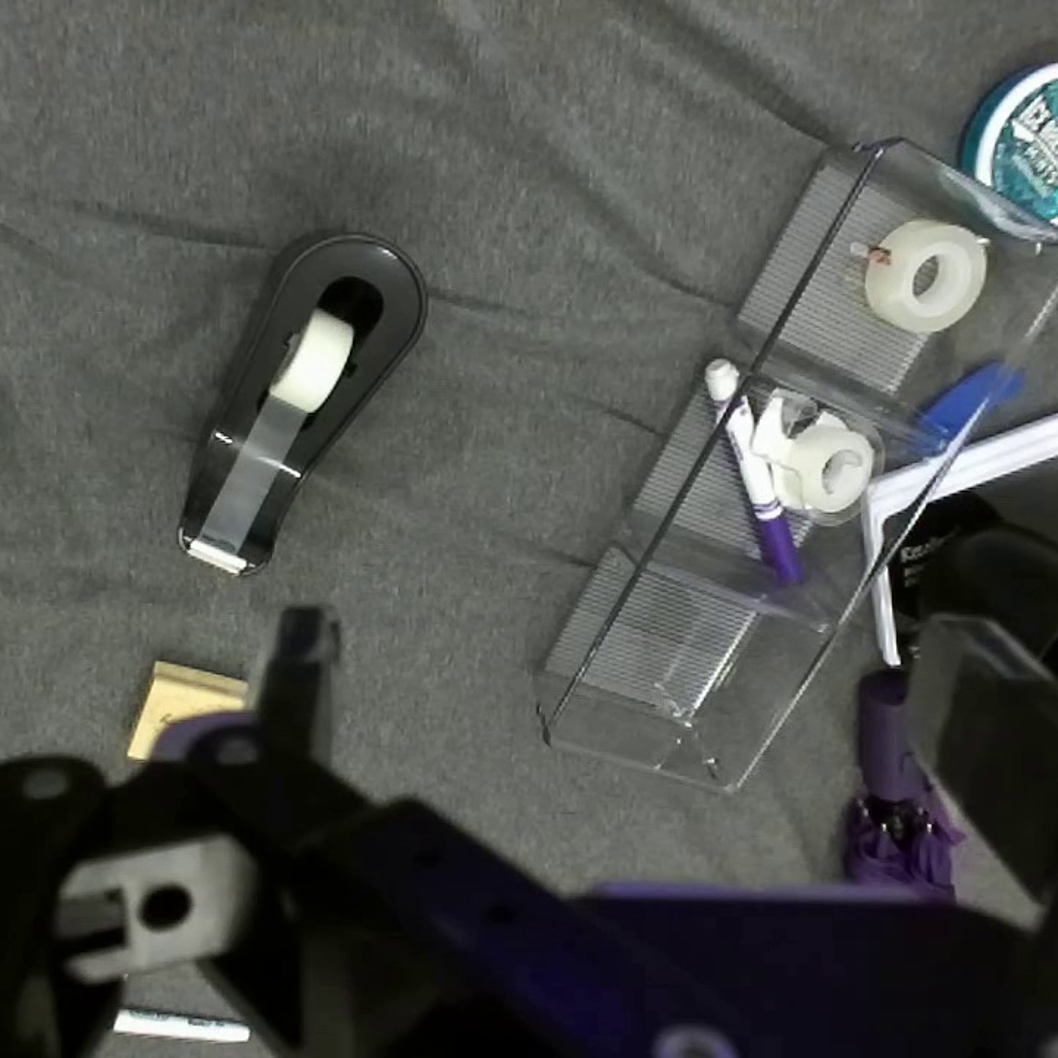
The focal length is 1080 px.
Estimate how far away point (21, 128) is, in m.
0.46
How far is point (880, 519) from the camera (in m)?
0.61
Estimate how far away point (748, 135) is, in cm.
51.8
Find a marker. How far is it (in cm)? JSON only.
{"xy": [723, 376], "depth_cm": 56.9}
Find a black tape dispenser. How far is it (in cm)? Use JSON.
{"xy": [338, 321], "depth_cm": 46.5}
